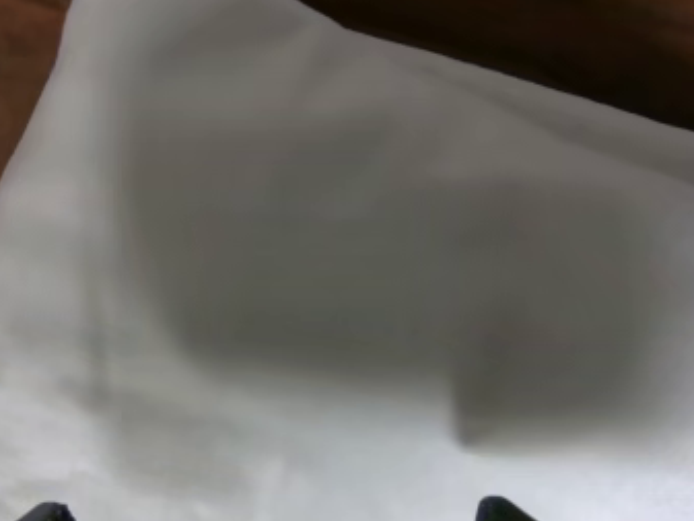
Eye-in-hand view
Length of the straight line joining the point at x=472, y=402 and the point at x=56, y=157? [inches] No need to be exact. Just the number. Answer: 4
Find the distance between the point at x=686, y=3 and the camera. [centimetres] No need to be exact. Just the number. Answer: 14
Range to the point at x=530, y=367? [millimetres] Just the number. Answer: 136
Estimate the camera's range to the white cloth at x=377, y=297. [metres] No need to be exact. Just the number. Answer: 0.14
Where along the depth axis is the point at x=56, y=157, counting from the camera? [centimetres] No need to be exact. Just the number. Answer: 13
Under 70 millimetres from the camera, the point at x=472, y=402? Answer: Nope
